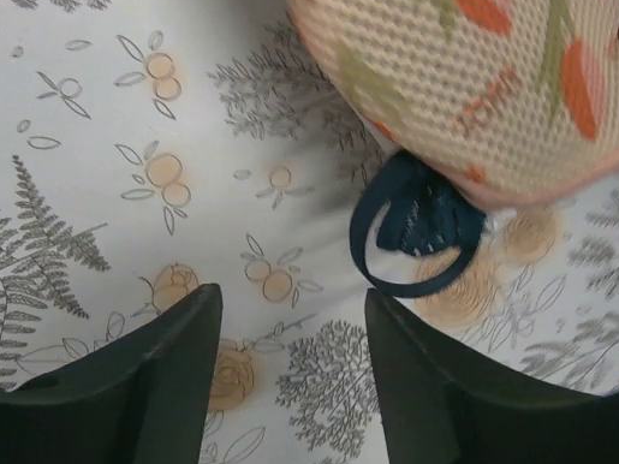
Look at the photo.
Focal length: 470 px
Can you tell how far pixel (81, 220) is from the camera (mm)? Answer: 165mm
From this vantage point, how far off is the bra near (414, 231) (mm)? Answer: 143mm
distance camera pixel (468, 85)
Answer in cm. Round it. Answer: 12cm
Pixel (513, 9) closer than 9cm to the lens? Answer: Nope
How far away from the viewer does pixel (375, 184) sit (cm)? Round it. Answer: 13cm
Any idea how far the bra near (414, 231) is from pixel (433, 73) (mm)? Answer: 45mm
